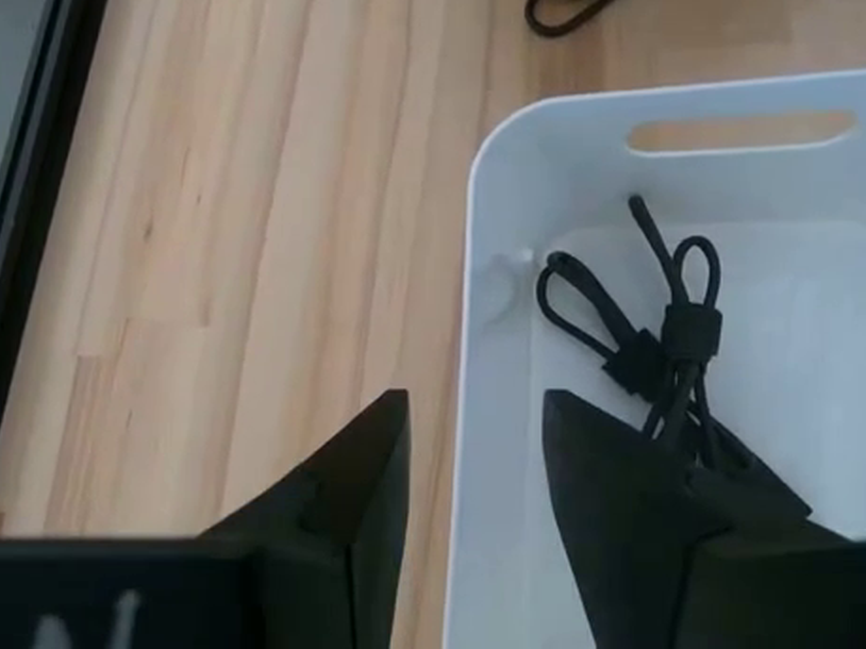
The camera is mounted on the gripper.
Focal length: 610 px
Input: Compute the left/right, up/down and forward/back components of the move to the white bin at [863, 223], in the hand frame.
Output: Right by 0.135 meters, up by 0.015 meters, forward by 0.103 meters.
